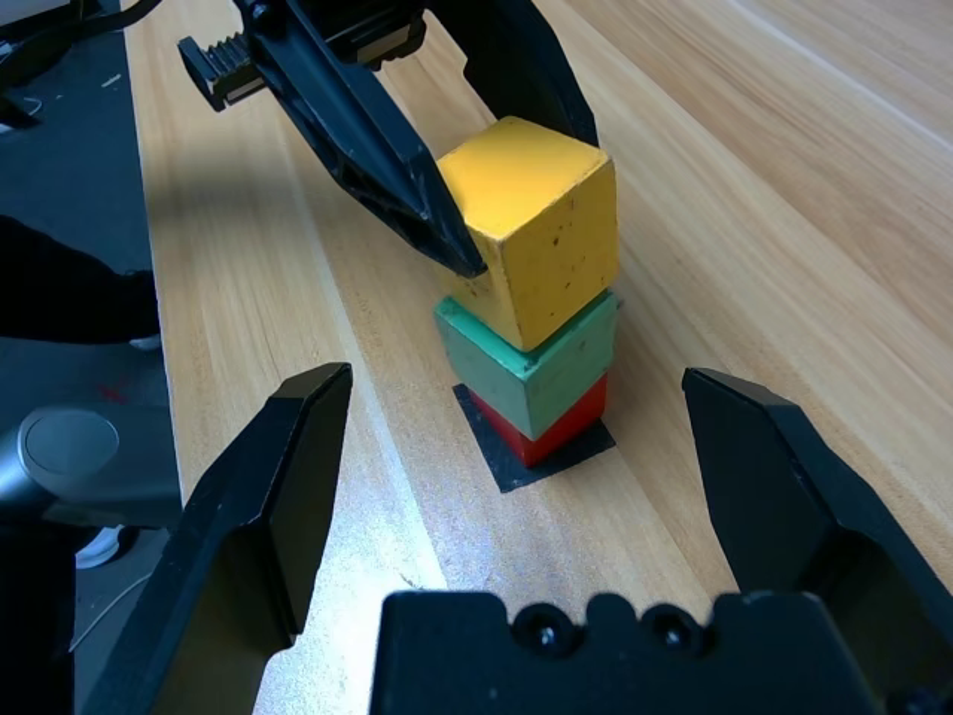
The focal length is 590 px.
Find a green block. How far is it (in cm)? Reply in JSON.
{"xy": [530, 386], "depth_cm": 17.1}
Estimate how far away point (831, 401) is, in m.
0.221
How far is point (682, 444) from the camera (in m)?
0.225
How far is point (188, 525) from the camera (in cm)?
7.8
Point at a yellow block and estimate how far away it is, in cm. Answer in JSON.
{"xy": [533, 189], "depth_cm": 14.6}
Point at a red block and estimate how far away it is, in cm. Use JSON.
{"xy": [587, 410], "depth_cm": 22.2}
